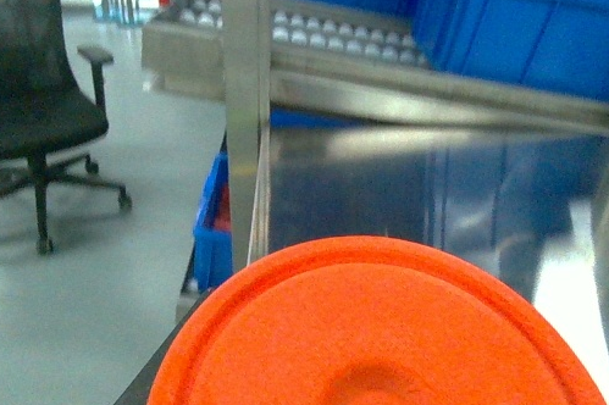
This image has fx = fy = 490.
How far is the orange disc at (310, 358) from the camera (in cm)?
6.8
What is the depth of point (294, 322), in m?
0.070
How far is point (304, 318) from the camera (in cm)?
7.0
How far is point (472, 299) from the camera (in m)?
0.071
